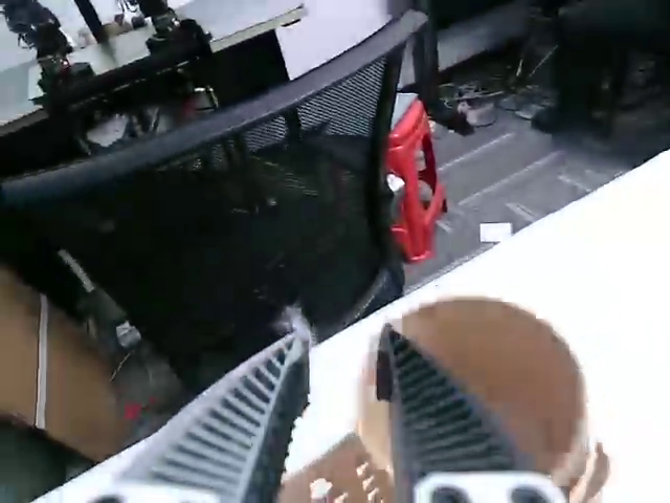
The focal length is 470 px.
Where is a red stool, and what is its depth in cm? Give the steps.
Location: (414, 173)
Edges: (409, 105), (422, 260)
Apparent size = sqrt((422 - 409)^2 + (260 - 105)^2) = 156 px
True size ≈ 46.7 cm
Depth = focal length * true size / apparent size = 470 * 46.7 / 156 = 140.7 cm
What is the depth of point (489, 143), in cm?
194.5
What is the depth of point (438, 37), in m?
2.244
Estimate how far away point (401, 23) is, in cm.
50.4
